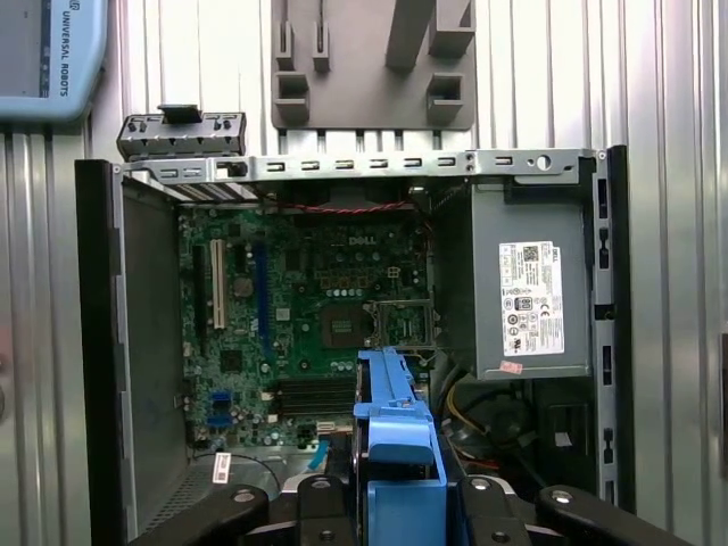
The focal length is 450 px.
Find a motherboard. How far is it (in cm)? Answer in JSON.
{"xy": [289, 292], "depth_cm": 44.4}
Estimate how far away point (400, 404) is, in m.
0.145
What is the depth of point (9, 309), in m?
0.456
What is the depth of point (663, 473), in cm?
47.6
